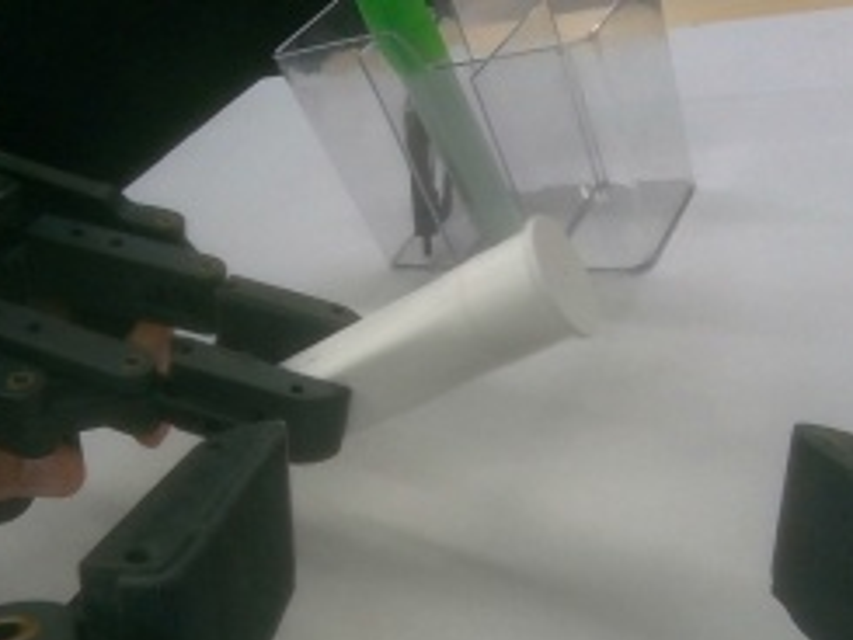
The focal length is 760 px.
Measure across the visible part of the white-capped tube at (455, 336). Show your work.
Real size ~ 5.9 cm
Edges: (352, 396), (581, 264)
Apparent size = sqrt((581 - 352)**2 + (396 - 264)**2) = 264 px
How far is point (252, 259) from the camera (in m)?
0.403
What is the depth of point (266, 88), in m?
0.610
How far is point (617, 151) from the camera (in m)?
0.241
